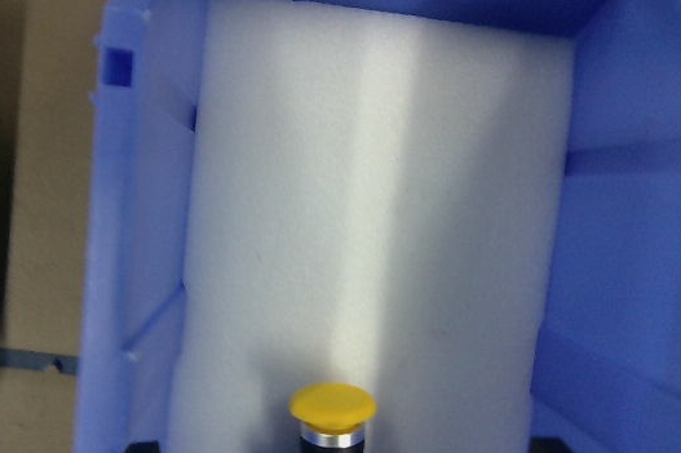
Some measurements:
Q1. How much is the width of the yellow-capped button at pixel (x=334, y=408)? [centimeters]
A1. 3.8

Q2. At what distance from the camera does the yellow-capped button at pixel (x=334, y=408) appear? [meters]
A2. 0.267

